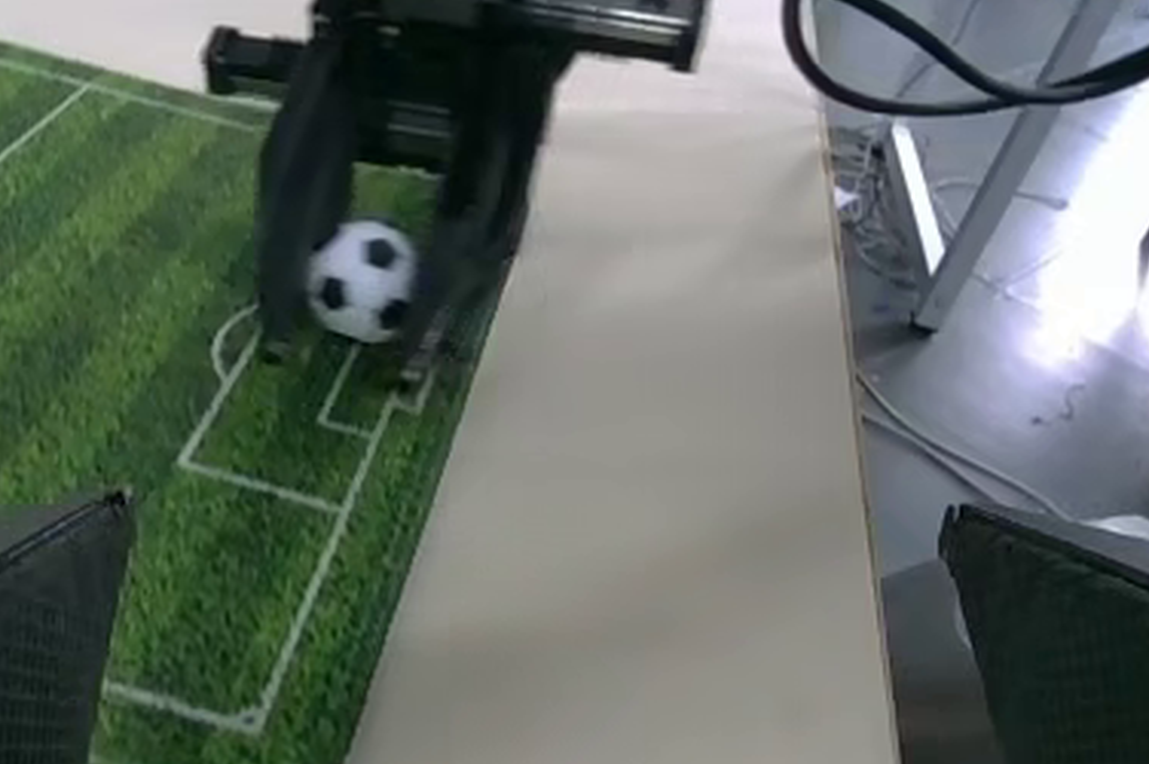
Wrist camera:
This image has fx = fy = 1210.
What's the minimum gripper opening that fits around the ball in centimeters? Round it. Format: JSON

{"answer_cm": 2}

